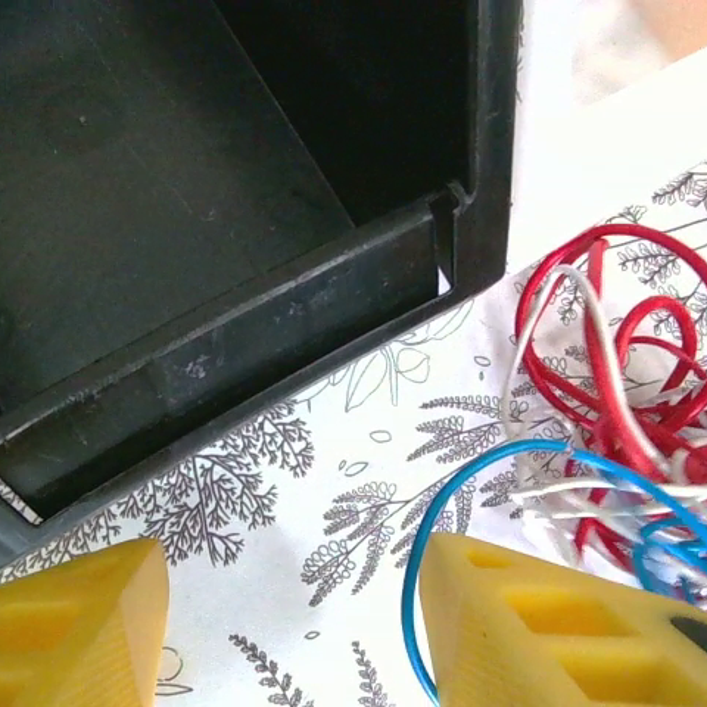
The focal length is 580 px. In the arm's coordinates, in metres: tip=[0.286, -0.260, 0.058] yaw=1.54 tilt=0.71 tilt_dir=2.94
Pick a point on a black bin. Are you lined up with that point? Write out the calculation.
Black bin: at (103, 224)
Going straight down, the gripper lands at: (264, 545)
Gap right in the picture ≈ -0.040 m
Gap up in the picture ≈ 0.077 m
Picture right, in the arm's axes = (cos(yaw), sin(yaw)) = (cos(1.54), sin(1.54)) = (0.031, 1.000)
Picture up, in the arm's axes = (-sin(yaw), cos(yaw)) = (-1.000, 0.031)
Move = gap right × picture right + gap up × picture up = -0.040 × (0.031, 1.000) + 0.077 × (-1.000, 0.031) = (-0.078, -0.038) m
Target = tip + move = (0.286, -0.260) + (-0.078, -0.038) = (0.208, -0.298) m
Length of the move = √((-0.078)² + (-0.038)²) = 0.087 m
Lined up (within 0.02 m)? 0.087 ≥ 0.02, so no
